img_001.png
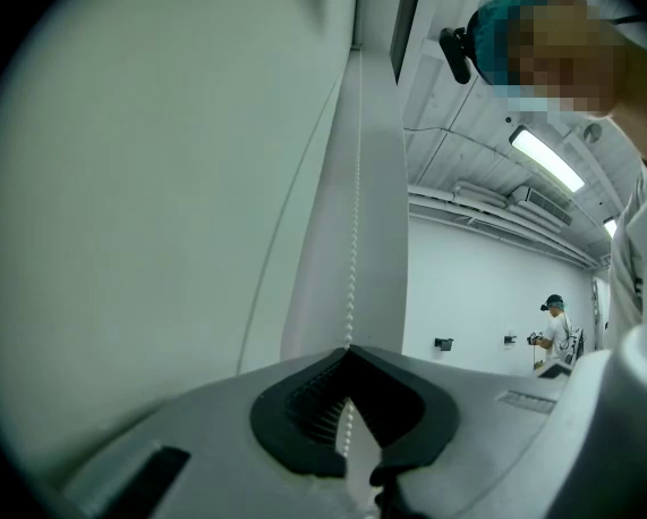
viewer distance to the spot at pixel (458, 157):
1.35 metres.
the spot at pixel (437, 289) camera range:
1.68 metres.
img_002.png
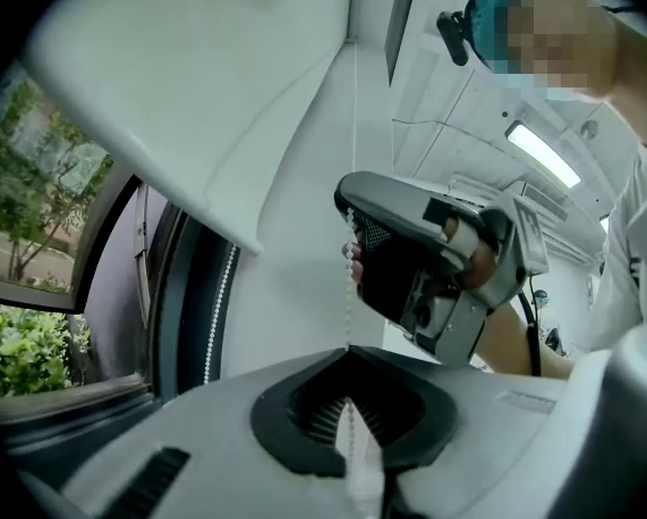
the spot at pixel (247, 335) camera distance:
0.23 metres.
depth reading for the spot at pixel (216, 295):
0.21 metres.
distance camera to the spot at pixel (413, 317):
0.13 metres.
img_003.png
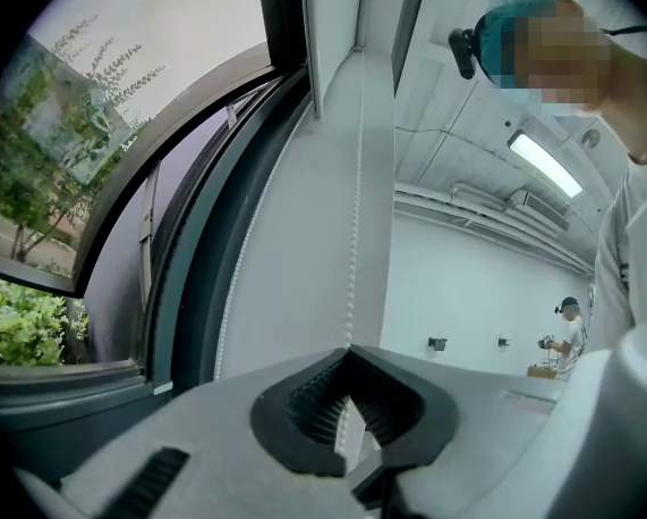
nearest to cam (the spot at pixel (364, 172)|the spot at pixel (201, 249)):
The spot at pixel (201, 249).
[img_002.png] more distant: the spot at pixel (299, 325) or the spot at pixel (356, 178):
The spot at pixel (299, 325).
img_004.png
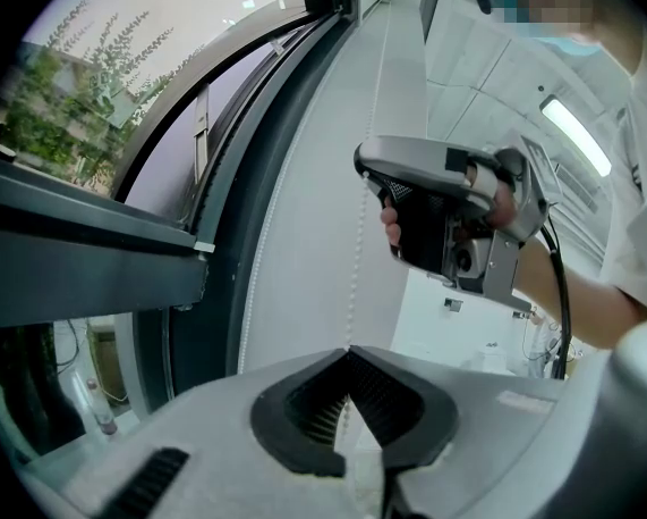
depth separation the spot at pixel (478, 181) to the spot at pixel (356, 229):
0.16 metres.
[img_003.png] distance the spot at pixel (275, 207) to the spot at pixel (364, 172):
0.18 metres.
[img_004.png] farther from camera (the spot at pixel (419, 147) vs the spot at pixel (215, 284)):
The spot at pixel (215, 284).
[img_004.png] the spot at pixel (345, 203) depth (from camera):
0.25 metres.
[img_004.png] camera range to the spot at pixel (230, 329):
0.23 metres.
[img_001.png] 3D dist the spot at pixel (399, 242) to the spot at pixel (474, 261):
2.36 metres.
